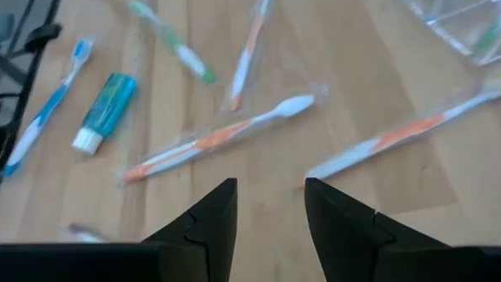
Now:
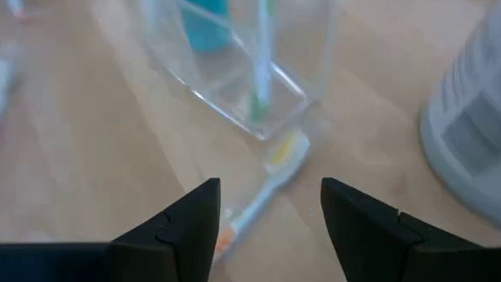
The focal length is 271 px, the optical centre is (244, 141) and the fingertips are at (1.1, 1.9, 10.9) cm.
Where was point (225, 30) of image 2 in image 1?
out of view
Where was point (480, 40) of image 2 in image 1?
out of view
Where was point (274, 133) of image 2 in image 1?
[499, 59]
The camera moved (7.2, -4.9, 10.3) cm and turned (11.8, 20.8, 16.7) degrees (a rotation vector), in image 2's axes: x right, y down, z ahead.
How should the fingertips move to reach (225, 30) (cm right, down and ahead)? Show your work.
In image 1: out of view, so can't triangulate
Estimated depth ≈ 20.7 cm
Right of the camera = (x - centre x) * depth / focal length = (225 - 244) * 20.7 / 271 = -1.5 cm
Down from the camera = (y - centre y) * depth / focal length = (30 - 141) * 20.7 / 271 = -8.5 cm
Offset = (right, down, depth) - fingertips = (-1.5, -8.5, 20.7) - (1.1, 1.9, 10.9) = (-2.6, -10.4, 9.8) cm
Between the fingers? no
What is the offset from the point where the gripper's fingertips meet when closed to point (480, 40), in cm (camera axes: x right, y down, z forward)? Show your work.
In image 1: out of view, so can't triangulate
Estimated depth ≈ 11.3 cm
Right of the camera ≈ 10.0 cm
Down from the camera ≈ -4.3 cm
Offset = (right, down, depth) - fingertips = (10.0, -4.3, 11.3) - (1.1, 1.9, 10.9) = (8.9, -6.2, 0.4) cm
Between the fingers? no
